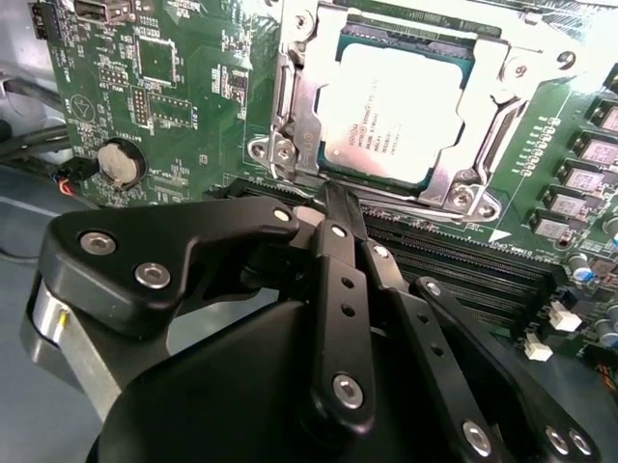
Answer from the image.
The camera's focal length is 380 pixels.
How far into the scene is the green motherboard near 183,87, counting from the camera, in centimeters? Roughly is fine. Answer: 15
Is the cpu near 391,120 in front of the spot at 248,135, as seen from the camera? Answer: Yes.
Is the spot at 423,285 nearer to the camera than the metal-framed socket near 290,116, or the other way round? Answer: spot at 423,285
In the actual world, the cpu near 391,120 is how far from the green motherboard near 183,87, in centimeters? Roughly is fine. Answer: 8
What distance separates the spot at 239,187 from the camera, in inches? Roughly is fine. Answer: 7
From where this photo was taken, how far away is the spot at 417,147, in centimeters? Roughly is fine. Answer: 14
